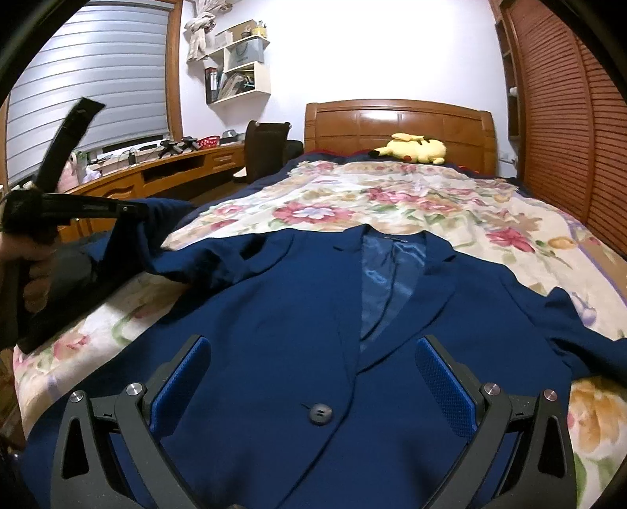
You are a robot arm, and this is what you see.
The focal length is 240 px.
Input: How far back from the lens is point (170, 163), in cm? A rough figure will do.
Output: It's about 118 centimetres away.
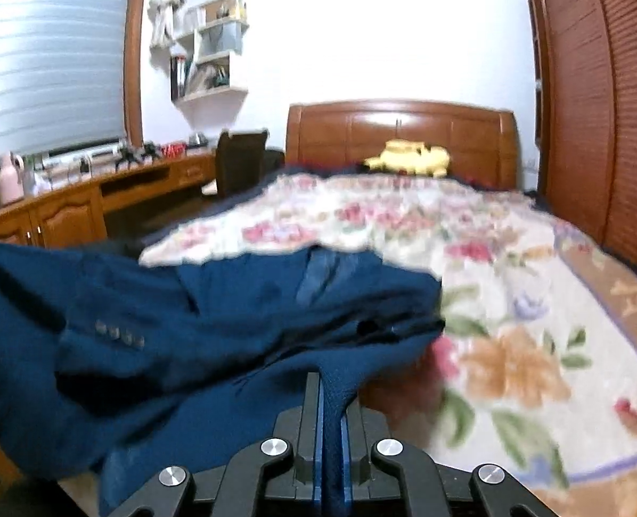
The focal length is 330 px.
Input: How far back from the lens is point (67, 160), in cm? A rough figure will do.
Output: It's about 138 centimetres away.
